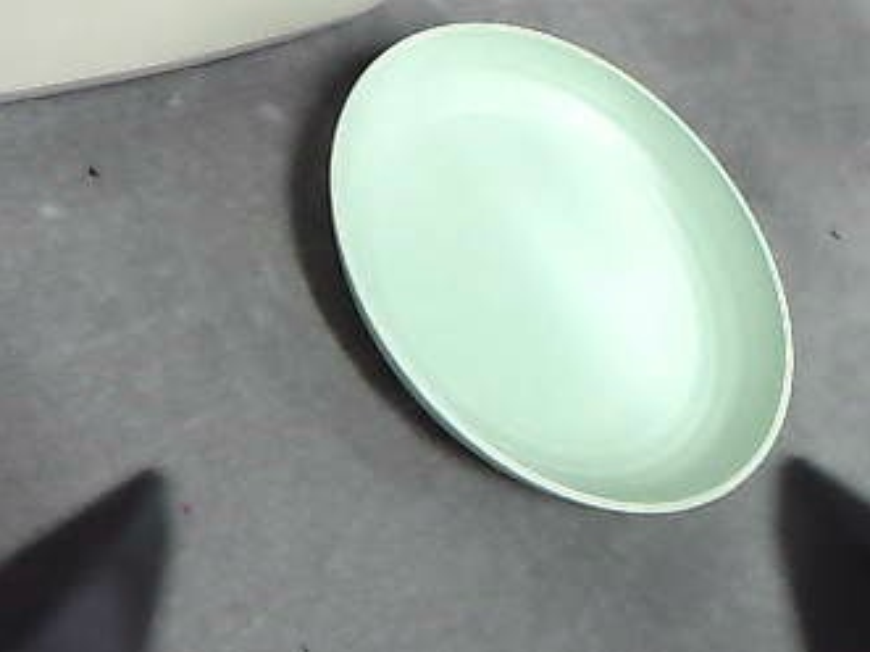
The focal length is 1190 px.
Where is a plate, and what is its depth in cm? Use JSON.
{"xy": [566, 274], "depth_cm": 46.1}
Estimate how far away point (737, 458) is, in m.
0.438
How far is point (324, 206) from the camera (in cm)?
42.1
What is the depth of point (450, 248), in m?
0.436
